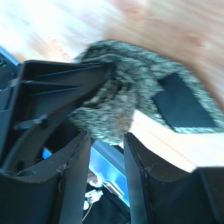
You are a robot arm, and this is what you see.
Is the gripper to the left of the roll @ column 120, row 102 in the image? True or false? true
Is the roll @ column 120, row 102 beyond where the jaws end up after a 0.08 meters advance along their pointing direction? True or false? false
